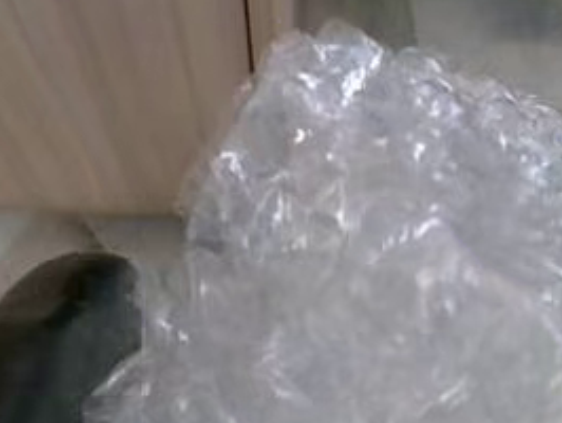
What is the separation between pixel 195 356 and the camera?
0.281 feet

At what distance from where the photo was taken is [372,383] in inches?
3.33

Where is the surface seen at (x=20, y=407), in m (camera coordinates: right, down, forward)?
(-0.021, 0.016, 0.068)

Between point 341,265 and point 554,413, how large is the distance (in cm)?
2.5

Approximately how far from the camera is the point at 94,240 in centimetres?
82.2

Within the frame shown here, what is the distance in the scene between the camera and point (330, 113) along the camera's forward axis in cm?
9.6

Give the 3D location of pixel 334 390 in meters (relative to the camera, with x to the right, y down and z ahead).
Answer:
(0.005, 0.018, 0.085)

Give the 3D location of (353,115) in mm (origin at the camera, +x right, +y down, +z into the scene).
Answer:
(8, -11, 94)

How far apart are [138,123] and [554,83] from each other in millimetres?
479

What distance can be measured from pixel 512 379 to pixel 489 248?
0.014m

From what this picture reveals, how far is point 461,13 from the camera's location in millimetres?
914

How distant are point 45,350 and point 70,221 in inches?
30.70

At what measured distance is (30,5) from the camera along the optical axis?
18.69 inches

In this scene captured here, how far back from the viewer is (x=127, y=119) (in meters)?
0.594

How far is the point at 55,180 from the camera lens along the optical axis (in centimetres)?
70.4

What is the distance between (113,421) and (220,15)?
1.381 ft

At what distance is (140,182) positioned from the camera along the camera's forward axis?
0.703 metres
